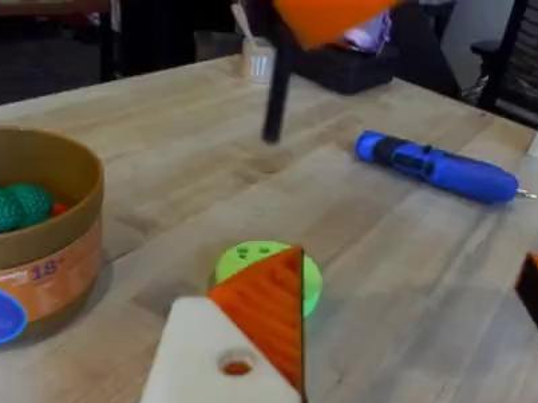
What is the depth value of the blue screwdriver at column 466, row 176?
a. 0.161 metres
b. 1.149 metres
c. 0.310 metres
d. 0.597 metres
d.

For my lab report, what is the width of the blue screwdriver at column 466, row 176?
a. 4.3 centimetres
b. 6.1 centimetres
a.

